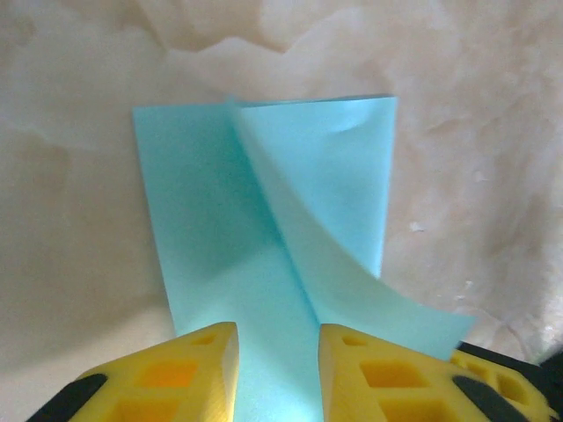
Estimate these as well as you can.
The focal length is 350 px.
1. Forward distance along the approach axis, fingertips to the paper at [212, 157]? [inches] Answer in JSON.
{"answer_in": 1.1}
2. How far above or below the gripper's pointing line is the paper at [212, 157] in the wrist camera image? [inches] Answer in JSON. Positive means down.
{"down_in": -1.7}
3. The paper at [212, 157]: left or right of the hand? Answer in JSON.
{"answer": "left"}
